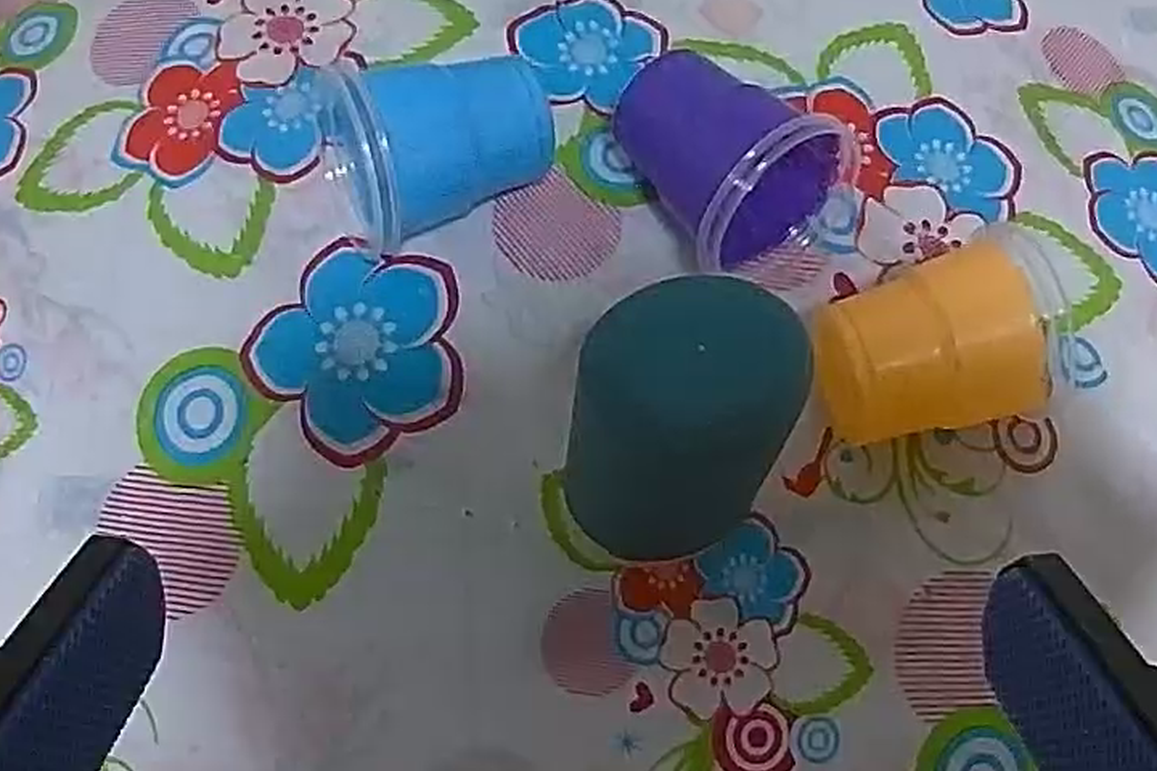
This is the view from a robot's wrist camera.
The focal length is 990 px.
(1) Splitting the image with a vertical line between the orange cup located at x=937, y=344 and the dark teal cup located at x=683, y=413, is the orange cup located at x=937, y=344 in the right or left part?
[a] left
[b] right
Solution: [b]
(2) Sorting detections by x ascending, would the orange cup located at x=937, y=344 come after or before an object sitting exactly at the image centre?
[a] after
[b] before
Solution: [a]
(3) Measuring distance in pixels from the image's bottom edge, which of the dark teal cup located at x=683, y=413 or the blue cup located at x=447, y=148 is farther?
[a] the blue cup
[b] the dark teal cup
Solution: [a]
